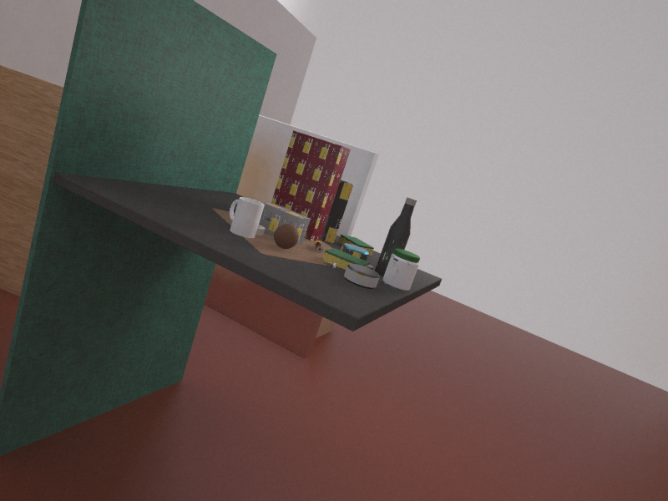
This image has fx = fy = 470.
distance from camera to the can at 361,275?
1.1 metres.
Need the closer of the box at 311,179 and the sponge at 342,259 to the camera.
The sponge.
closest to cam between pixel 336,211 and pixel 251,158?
Pixel 336,211.
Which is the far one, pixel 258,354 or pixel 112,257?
Pixel 258,354.
